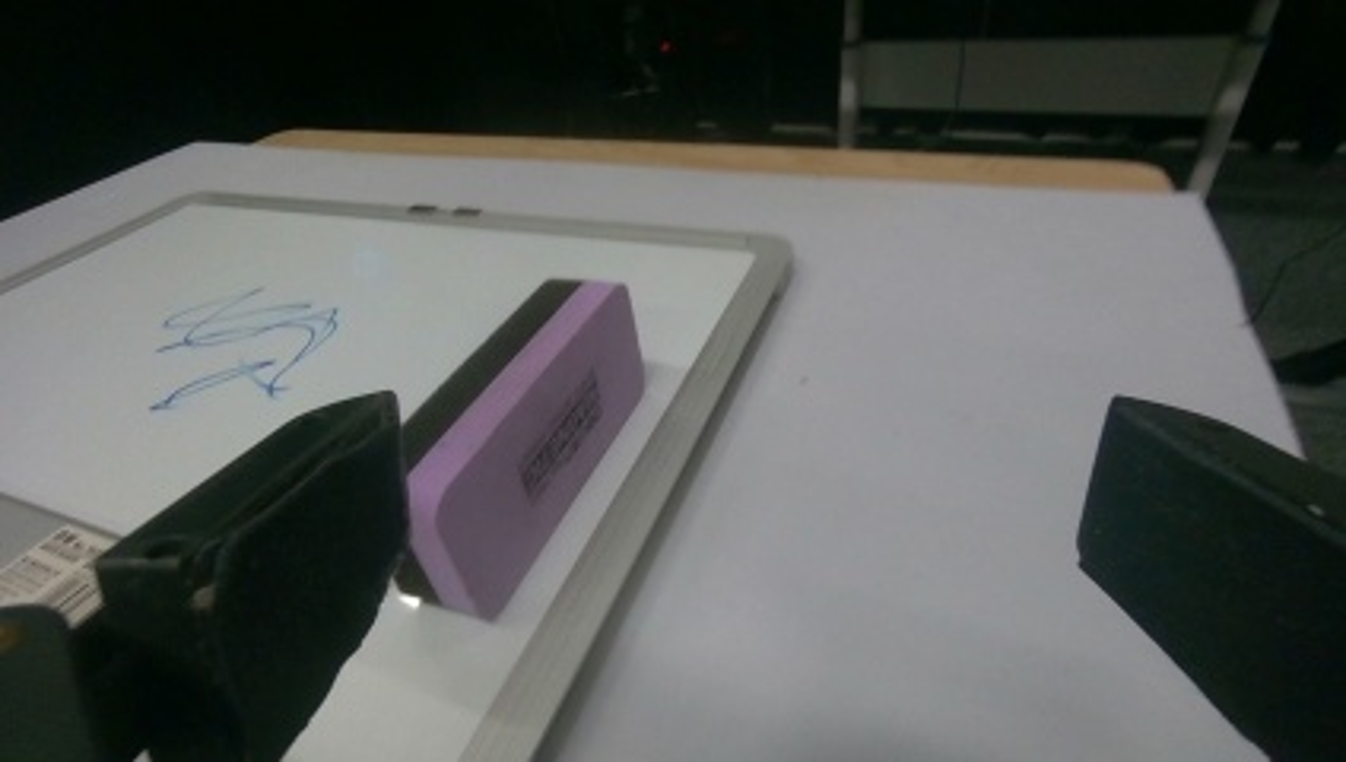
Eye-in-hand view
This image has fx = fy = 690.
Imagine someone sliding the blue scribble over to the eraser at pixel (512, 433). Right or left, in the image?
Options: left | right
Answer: right
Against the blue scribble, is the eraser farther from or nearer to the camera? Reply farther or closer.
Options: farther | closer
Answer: closer
